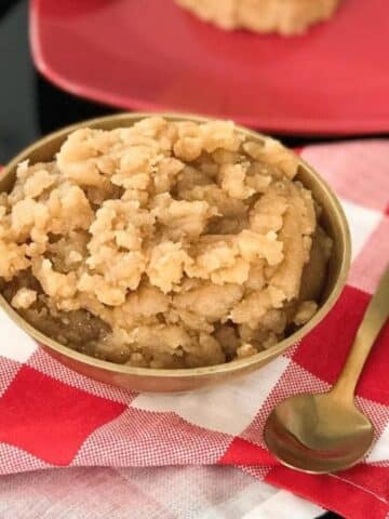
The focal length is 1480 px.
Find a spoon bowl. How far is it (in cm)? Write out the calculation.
Pixel: (318, 433)
Opposite edges: (265, 429), (373, 437)
Size in pixels = √((373 − 265)² + (437 − 429)²) = 108 px
Physical size ≈ 3.3 cm
Depth = focal length × physical size / size in pixels = 1480 × 3.3 / 108 = 45.2 cm
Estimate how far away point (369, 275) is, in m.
0.506
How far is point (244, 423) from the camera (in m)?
0.456
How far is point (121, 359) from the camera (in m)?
0.432
